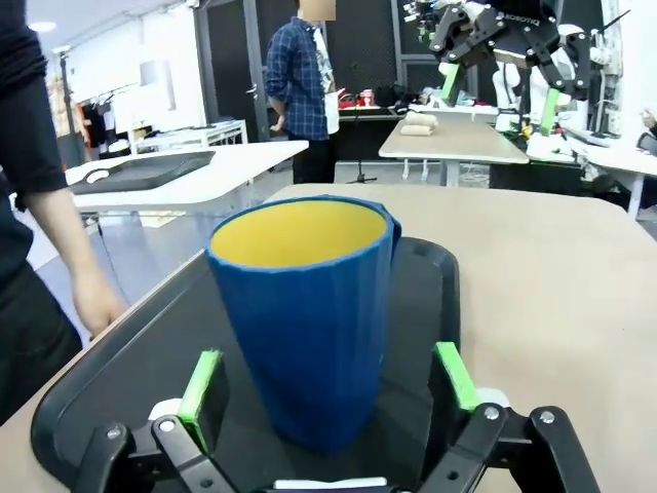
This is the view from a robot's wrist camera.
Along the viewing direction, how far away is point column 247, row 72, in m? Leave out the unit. 4.596
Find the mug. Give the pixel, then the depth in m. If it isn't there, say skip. column 307, row 308, 0.130 metres
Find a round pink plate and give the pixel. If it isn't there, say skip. skip
